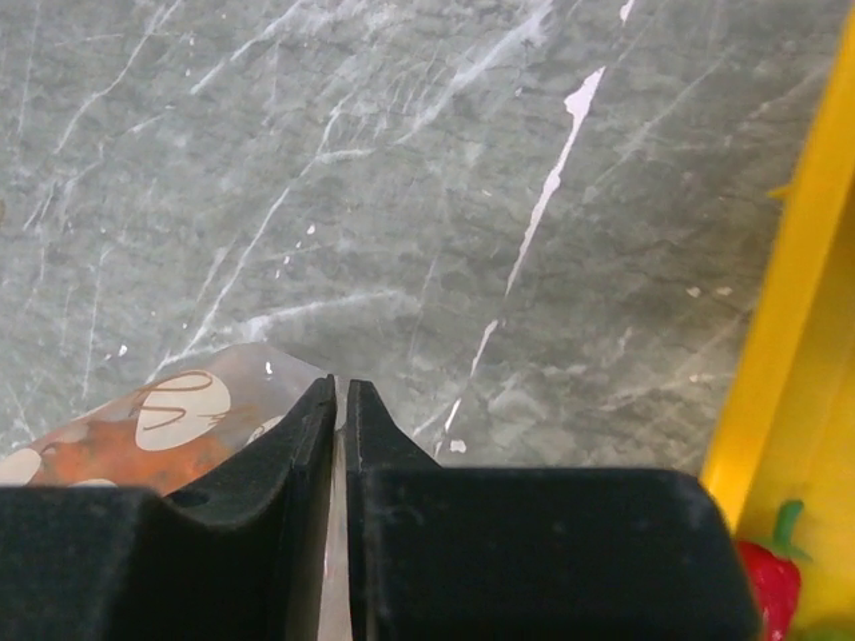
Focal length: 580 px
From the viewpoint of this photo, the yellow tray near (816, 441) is 22.0 cm away.
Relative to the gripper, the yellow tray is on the right.
